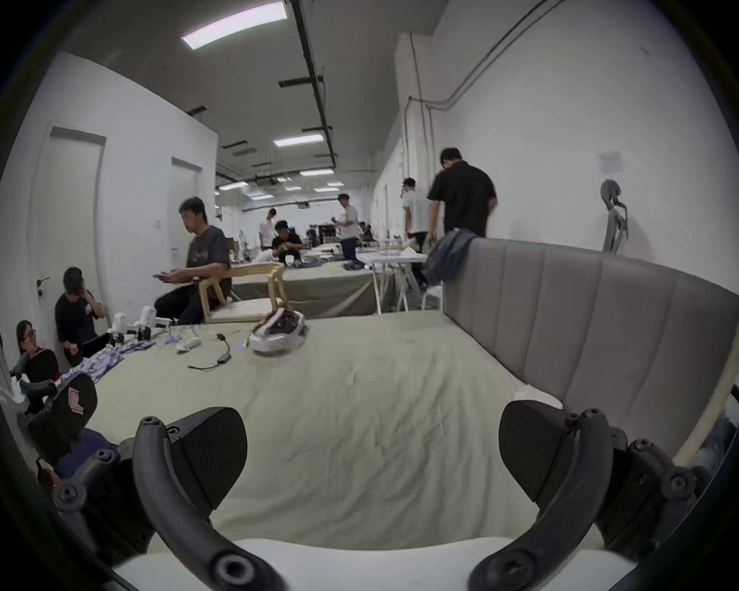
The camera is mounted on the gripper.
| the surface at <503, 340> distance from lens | 59.8 cm. |
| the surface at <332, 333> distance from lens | 91.9 cm. |
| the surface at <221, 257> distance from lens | 142.6 cm. |
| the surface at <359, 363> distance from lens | 68.6 cm. |
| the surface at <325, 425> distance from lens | 44.0 cm. |
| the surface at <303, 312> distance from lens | 213.9 cm. |
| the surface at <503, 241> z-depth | 58.5 cm. |
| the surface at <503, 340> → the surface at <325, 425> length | 54.7 cm. |
